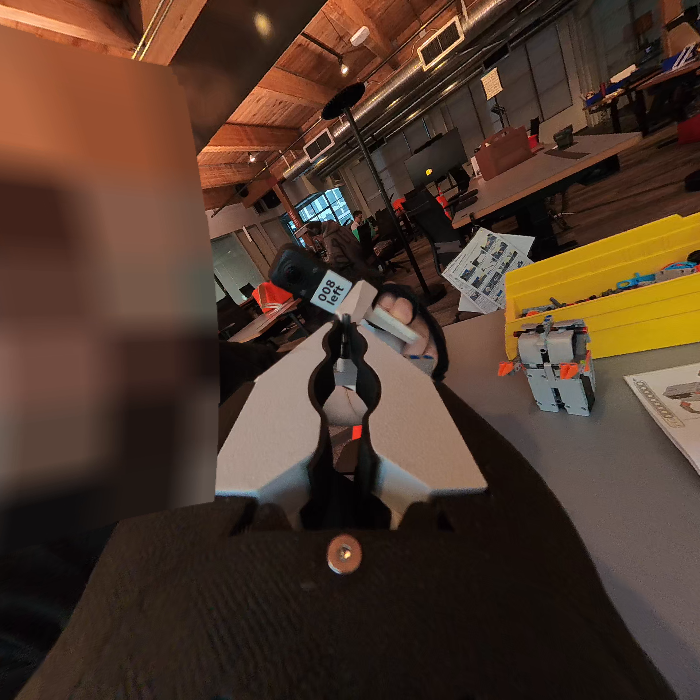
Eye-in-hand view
Pixel [108, 570] lies at roughly 2 in from the camera.
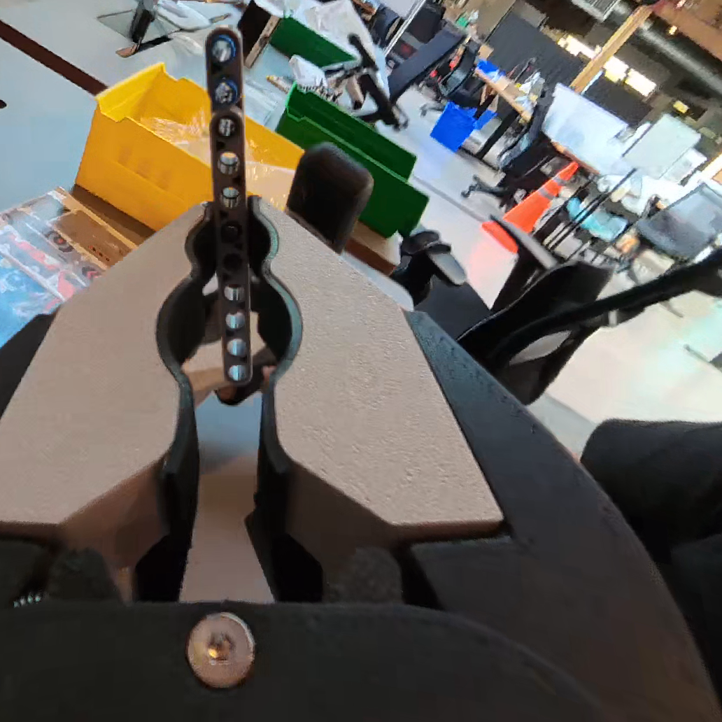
Pixel [457, 242] lies at roughly 155 in from the camera.
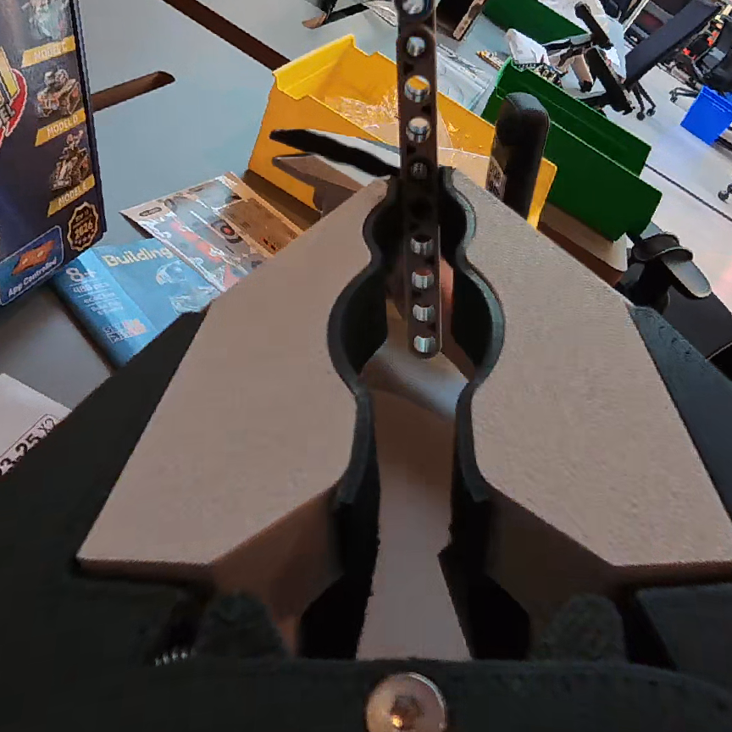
Pixel [600, 117] lies at roughly 41 in from the camera.
